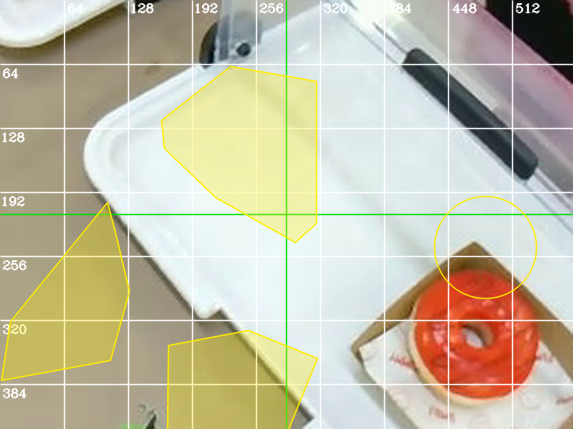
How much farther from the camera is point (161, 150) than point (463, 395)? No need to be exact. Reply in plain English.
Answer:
By about 10 cm.
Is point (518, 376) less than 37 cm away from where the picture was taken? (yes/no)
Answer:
no
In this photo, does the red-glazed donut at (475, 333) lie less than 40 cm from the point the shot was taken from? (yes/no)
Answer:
no
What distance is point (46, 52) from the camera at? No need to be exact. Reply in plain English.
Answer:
About 62 cm.
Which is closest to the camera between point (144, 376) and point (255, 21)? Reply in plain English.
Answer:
It looks like point (144, 376) is nearer.
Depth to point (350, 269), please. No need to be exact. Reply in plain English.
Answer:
Roughly 53 cm.
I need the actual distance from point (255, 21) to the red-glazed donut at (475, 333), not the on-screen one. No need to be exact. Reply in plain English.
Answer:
It comes to 29 cm.
